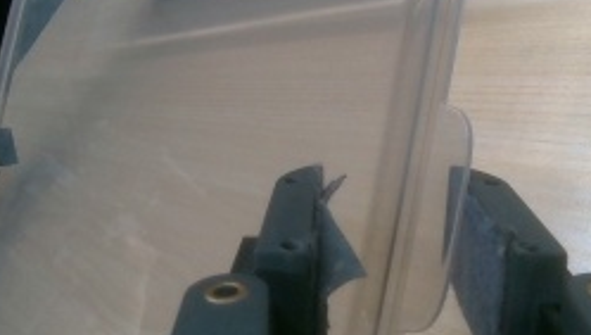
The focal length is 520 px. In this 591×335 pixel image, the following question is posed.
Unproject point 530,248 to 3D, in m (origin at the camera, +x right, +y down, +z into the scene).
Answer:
(0.033, 0.011, 0.069)

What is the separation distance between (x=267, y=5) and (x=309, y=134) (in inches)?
3.71

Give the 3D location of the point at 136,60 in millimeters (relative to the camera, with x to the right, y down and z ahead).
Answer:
(-94, -64, 319)

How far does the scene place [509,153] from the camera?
13.9 cm

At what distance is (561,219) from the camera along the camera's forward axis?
12.1cm

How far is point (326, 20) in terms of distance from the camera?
22.0 cm

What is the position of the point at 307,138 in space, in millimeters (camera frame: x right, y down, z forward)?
(5, -10, 191)

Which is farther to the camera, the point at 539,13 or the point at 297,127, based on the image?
the point at 297,127

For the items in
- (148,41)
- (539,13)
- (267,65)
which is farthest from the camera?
(148,41)

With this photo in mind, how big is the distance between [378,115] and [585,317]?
11.9 centimetres

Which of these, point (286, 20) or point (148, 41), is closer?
point (286, 20)

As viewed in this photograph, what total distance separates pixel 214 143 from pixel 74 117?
150 mm

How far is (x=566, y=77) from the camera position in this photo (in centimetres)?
13.9

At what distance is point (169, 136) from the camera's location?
0.254 meters

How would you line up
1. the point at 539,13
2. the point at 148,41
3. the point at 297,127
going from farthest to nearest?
1. the point at 148,41
2. the point at 297,127
3. the point at 539,13

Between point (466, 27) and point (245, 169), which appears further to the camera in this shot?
point (245, 169)

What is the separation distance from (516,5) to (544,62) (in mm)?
28

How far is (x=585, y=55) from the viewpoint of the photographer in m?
0.139

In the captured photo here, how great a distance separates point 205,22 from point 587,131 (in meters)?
0.213

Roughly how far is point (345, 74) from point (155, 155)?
0.353 ft

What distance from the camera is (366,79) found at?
18.7 cm

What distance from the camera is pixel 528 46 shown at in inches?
6.00

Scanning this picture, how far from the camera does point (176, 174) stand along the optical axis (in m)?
0.235
